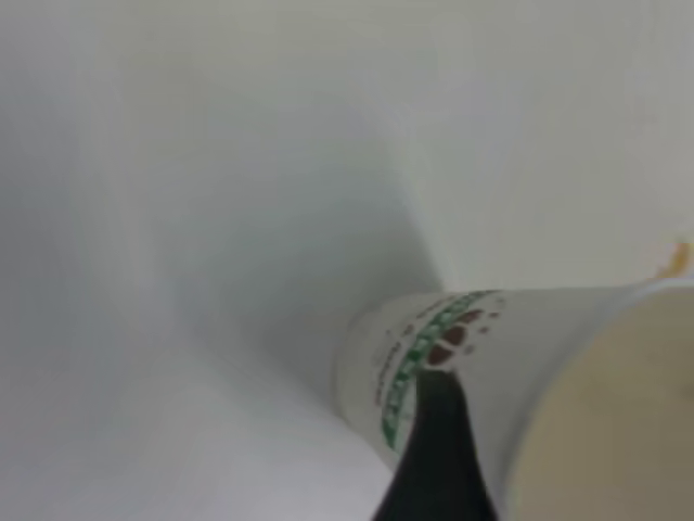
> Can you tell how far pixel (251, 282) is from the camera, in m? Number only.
0.242
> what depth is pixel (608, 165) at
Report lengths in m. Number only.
0.308
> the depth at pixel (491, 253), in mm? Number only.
285
